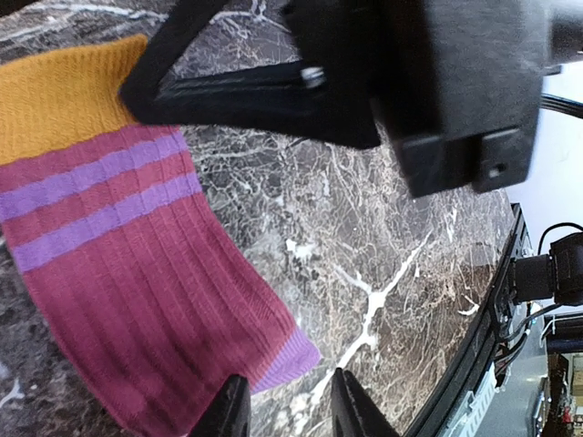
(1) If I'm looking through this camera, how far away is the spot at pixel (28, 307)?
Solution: About 9.2 centimetres.
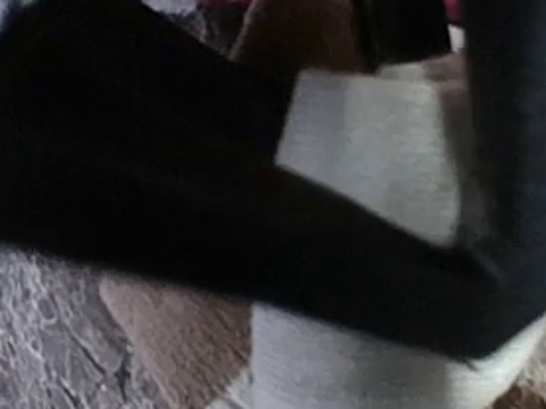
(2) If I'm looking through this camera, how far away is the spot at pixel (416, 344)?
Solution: About 6.6 centimetres.
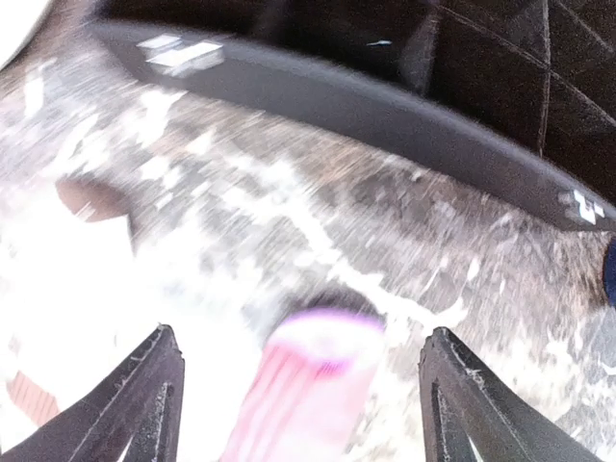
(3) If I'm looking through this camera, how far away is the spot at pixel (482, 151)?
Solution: About 13.3 centimetres.
